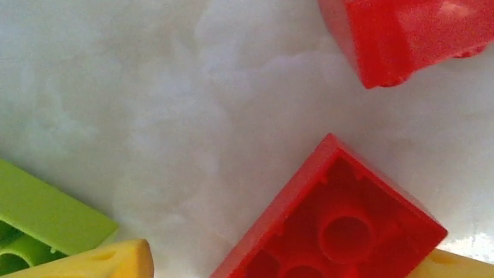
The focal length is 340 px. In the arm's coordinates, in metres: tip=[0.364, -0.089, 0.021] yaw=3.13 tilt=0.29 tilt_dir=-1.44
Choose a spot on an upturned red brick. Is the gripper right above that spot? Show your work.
Upturned red brick: pixel (316, 261)
Spot straight below the gripper: (270, 258)
Gap right in the image ≈ 0.011 m
Gap up in the image ≈ 0.007 m
Image right, in the arm's axes = (cos(yaw), sin(yaw)) = (cos(3.13), sin(3.13)) = (-1.000, 0.012)
Image up, in the arm's axes = (-sin(yaw), cos(yaw)) = (-0.012, -1.000)
Move = gap right · image right + gap up · image up = 0.011 · (-1.000, 0.012) + 0.007 · (-0.012, -1.000) = (-0.011, -0.007) m
Target = tip + move = (0.364, -0.089) + (-0.011, -0.007) = (0.353, -0.096) m
Distance to move = √((-0.011)² + (-0.007)²) = 0.013 m
Lined up (within 0.02 m)? 0.013 < 0.02, so yes
